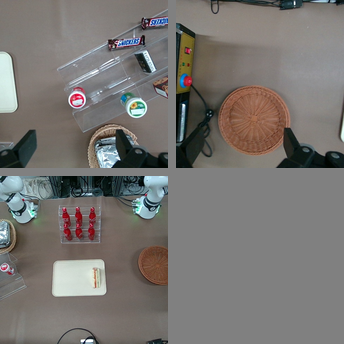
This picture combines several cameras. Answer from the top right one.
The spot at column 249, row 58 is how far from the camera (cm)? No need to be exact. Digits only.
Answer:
59
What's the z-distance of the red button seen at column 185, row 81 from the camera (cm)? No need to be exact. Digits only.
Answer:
52
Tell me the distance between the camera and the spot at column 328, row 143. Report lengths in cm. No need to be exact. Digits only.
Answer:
60
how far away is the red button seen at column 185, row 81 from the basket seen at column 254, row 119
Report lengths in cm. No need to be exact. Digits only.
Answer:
32
